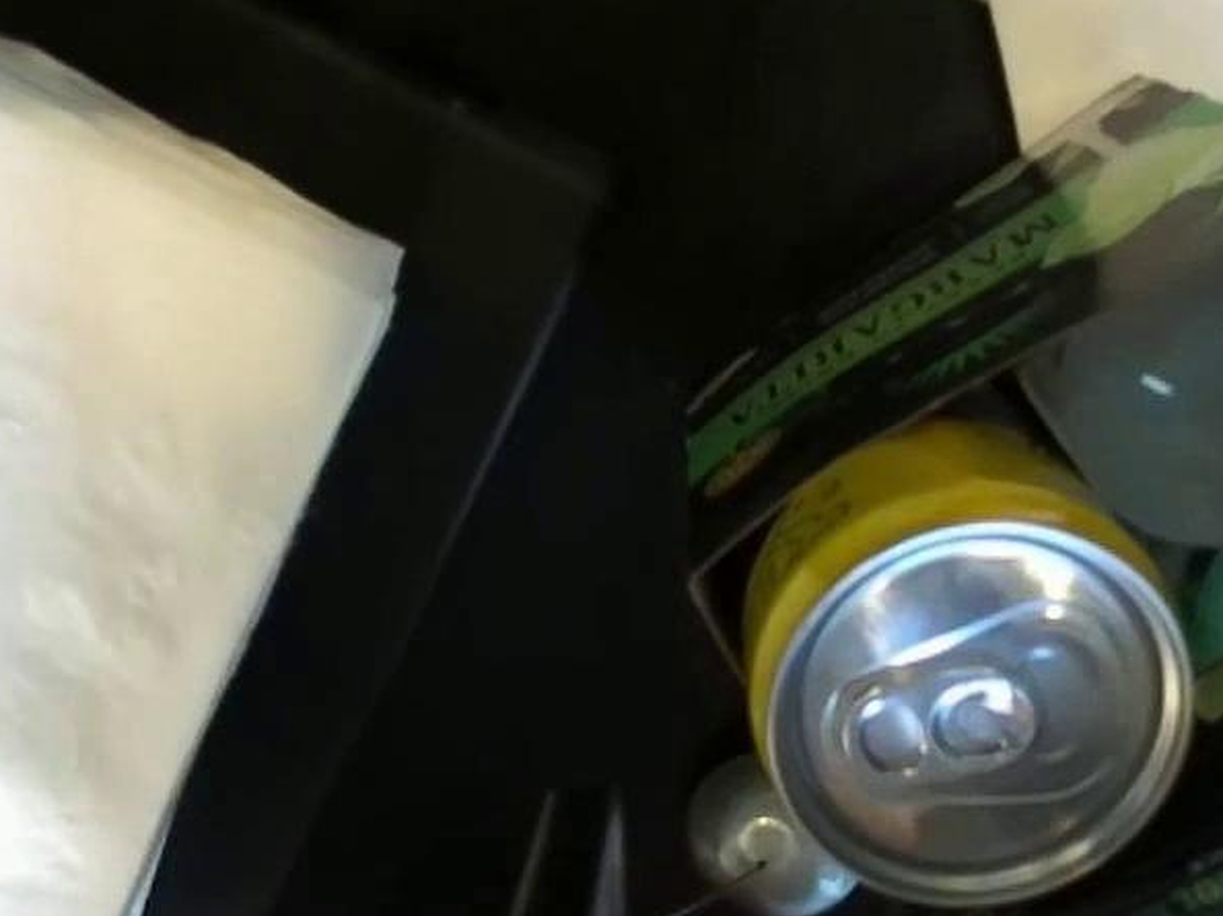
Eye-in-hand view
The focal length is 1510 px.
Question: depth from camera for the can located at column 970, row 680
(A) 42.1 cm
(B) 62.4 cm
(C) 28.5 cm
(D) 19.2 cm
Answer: D

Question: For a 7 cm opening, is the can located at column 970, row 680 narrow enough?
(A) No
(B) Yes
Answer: B

